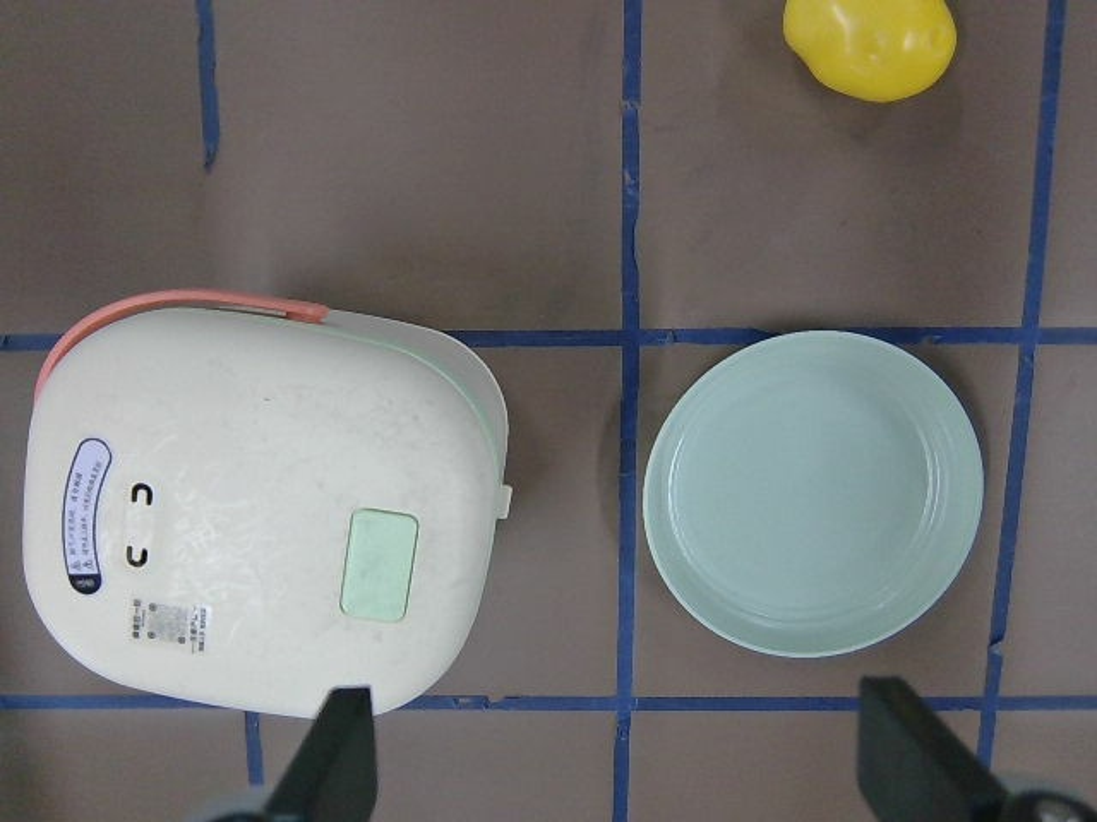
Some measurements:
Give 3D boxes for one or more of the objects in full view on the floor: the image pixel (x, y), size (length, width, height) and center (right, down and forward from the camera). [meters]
light green plate: [811, 494]; [0.196, 0.196, 0.019]; [0.160, 0.052, 0.480] m

